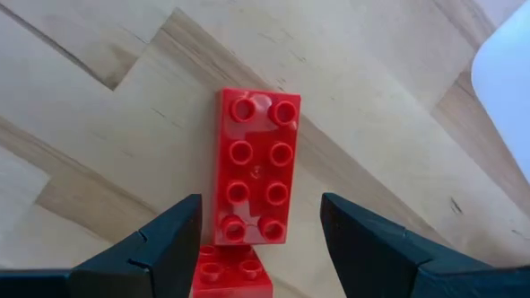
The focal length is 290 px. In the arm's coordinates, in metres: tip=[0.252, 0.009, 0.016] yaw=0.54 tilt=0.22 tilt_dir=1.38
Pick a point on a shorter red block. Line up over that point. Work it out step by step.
Shorter red block: pixel (232, 287)
Spot straight below the gripper: (263, 200)
Gap right in the image ~ -0.013 m
Gap up in the image ~ -0.032 m
Image right, in the arm's axes = (cos(yaw), sin(yaw)) = (cos(0.54), sin(0.54)) = (0.858, 0.514)
Image up, in the arm's axes = (-sin(yaw), cos(yaw)) = (-0.514, 0.858)
Move = gap right * image right + gap up * image up = -0.013 * (0.858, 0.514) + (-0.032) * (-0.514, 0.858) = (0.005, -0.034) m
New position = tip + move = (0.252, 0.009) + (0.005, -0.034) = (0.257, -0.025) m
Distance to move = sqrt(0.005**2 + (-0.034)**2) = 0.034 m
Lined up before the move (within 0.02 m)? 0.034 >= 0.02, so no
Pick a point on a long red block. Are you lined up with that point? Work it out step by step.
Long red block: pixel (256, 166)
Spot straight below the gripper: (263, 200)
Gap right in the image ~ -0.003 m
Gap up in the image ~ 0.013 m
Image right, in the arm's axes = (cos(yaw), sin(yaw)) = (cos(0.54), sin(0.54)) = (0.858, 0.514)
Image up, in the arm's axes = (-sin(yaw), cos(yaw)) = (-0.514, 0.858)
Move = gap right * image right + gap up * image up = -0.003 * (0.858, 0.514) + 0.013 * (-0.514, 0.858) = (-0.009, 0.010) m
New position = tip + move = (0.252, 0.009) + (-0.009, 0.010) = (0.243, 0.019) m
Distance to move = sqrt((-0.009)**2 + 0.010**2) = 0.013 m
Lined up (within 0.02 m)? 0.013 < 0.02, so yes
